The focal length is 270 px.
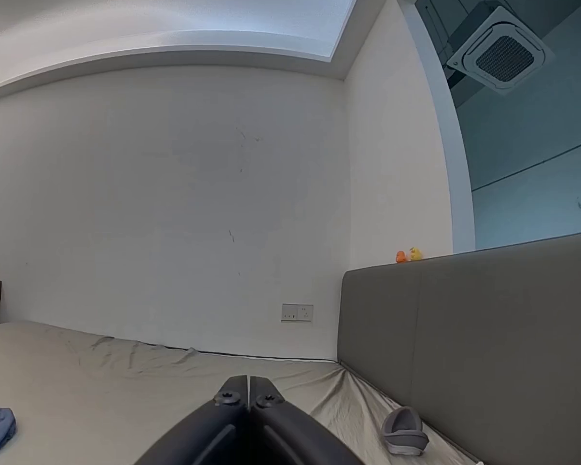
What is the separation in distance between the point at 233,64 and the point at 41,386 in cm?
207.3

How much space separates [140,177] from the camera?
143.6cm

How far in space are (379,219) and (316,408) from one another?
2.833ft

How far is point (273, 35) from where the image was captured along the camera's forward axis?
1.71m

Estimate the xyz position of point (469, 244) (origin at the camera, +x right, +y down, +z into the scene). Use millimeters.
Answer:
(585, 23, 779)

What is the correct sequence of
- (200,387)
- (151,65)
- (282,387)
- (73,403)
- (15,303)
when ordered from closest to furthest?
(73,403)
(200,387)
(282,387)
(15,303)
(151,65)

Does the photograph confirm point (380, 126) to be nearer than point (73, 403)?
No

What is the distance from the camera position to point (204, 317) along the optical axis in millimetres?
1358

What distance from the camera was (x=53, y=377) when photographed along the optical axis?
57.9 centimetres

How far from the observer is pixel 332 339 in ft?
4.76

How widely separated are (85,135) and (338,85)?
1.78 metres

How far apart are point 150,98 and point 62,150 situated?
2.303 feet

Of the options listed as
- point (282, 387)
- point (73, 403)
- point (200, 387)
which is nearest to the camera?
point (73, 403)

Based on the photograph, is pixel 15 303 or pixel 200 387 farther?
pixel 15 303

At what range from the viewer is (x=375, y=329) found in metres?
1.03

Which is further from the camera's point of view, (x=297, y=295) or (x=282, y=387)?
(x=297, y=295)

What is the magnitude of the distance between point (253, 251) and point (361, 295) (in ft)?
2.02

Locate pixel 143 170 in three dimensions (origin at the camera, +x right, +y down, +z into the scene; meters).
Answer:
(-0.860, -0.393, 1.447)

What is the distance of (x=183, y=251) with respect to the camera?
1.40 metres

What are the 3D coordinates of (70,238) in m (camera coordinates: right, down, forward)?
(-1.306, -0.001, 1.282)

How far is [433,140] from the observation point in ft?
2.90

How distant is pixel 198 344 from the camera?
52.02 inches

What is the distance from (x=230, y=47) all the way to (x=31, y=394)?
81.85 inches
